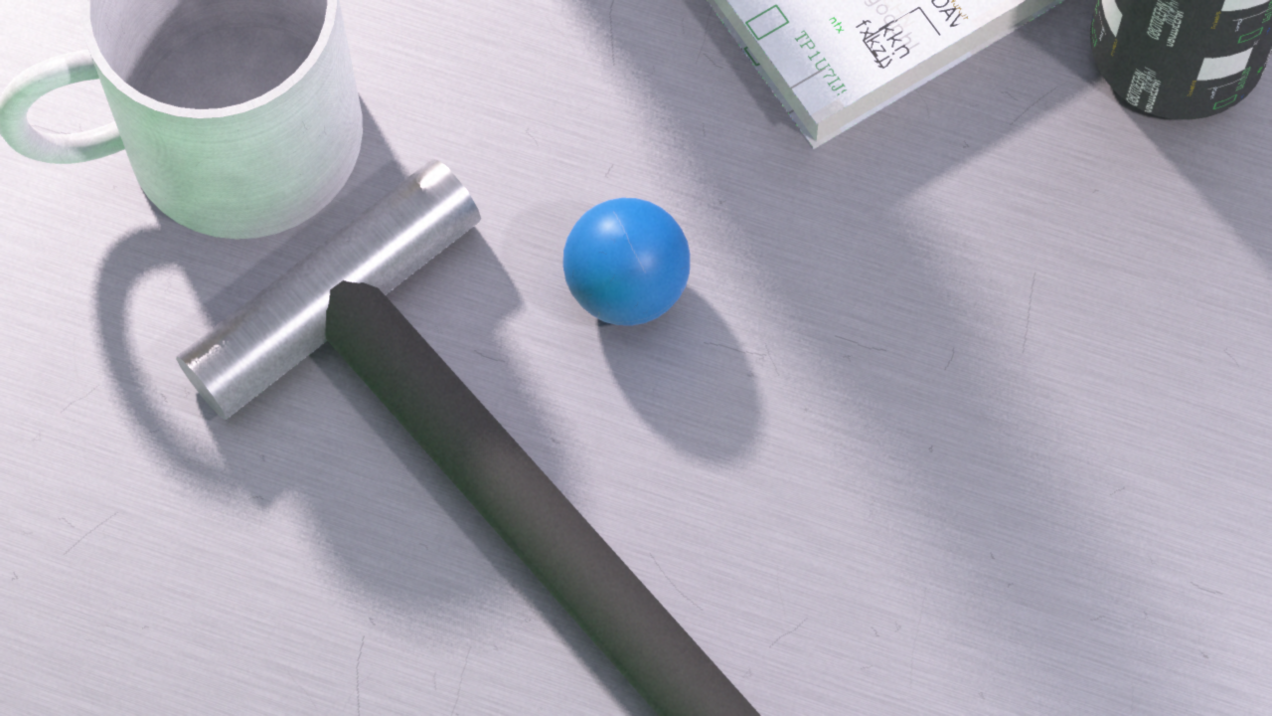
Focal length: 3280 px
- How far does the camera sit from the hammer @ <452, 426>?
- 42.3 inches
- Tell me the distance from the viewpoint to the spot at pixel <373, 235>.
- 43.2 inches
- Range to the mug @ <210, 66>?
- 45.0 inches
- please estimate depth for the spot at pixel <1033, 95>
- 45.0 inches
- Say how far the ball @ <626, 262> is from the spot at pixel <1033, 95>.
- 6.6 inches
